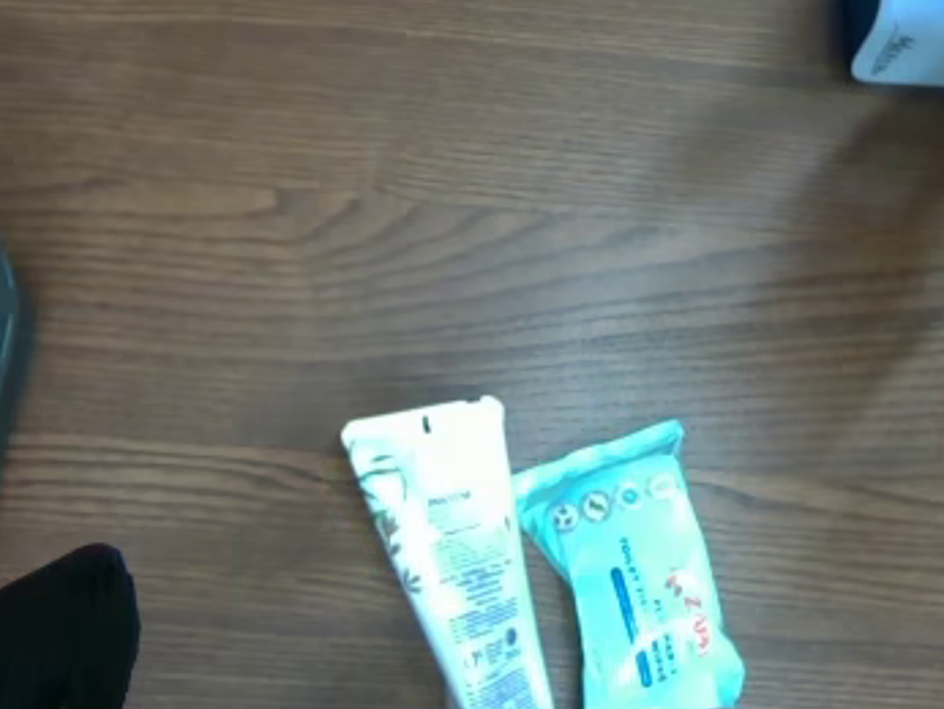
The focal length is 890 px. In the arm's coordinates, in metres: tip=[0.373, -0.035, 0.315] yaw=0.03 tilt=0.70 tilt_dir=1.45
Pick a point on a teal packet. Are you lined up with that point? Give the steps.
Teal packet: pixel (609, 516)
Going straight down, the gripper lands at: (497, 521)
Gap right in the image ≈ 0.049 m
Gap up in the image ≈ 0.002 m
Image right, in the arm's axes = (cos(yaw), sin(yaw)) = (cos(0.03), sin(0.03)) = (1.000, 0.030)
Image up, in the arm's axes = (-sin(yaw), cos(yaw)) = (-0.030, 1.000)
Move = gap right × image right + gap up × image up = 0.049 × (1.000, 0.030) + 0.002 × (-0.030, 1.000) = (0.049, 0.003) m
Goal = tip + move = (0.373, -0.035) + (0.049, 0.003) = (0.422, -0.032) m
Distance to move = √(0.049² + 0.003²) = 0.049 m
Lined up (within 0.02 m)? 0.049 ≥ 0.02, so no
